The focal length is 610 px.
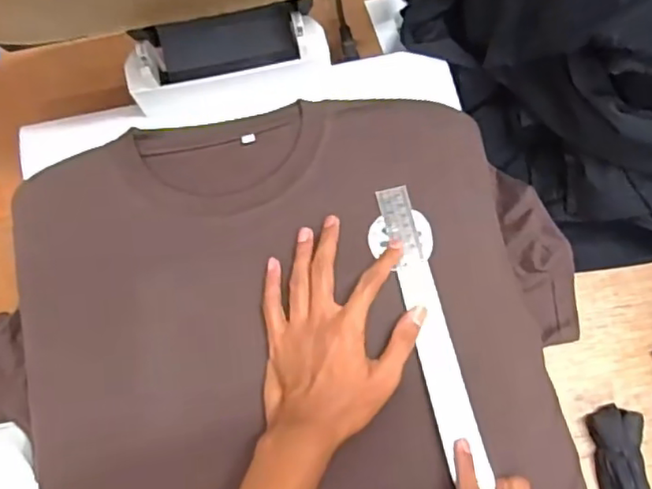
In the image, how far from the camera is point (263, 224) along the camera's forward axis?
1.785ft

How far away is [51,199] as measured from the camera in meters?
0.563

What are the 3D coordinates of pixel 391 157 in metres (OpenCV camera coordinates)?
(0.061, -0.080, 0.559)

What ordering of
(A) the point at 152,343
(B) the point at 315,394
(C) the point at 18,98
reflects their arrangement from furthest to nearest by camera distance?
(C) the point at 18,98, (A) the point at 152,343, (B) the point at 315,394

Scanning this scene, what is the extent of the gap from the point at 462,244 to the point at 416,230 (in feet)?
0.141

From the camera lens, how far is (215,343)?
1.700ft

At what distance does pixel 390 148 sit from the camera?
0.561m

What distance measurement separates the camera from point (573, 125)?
0.528 metres

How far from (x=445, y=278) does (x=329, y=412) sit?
151 millimetres

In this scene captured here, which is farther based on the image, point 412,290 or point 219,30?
point 219,30

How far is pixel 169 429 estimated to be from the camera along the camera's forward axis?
1.657 feet

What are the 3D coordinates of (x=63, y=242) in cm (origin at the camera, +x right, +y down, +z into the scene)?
(-21.8, -0.2, 54.6)

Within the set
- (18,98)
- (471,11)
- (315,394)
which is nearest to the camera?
(315,394)

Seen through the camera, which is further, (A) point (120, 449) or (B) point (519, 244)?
(B) point (519, 244)

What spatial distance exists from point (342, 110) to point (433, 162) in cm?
10.1

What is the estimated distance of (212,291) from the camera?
526 mm

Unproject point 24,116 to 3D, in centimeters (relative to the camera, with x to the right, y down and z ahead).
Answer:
(-33.7, -14.6, 74.1)

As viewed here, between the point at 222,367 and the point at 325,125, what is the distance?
23.6cm

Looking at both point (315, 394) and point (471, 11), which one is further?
point (471, 11)

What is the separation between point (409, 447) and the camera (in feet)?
1.617

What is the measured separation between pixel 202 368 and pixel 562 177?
389 mm

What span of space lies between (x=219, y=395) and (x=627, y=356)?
410mm

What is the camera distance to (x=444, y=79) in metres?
0.609
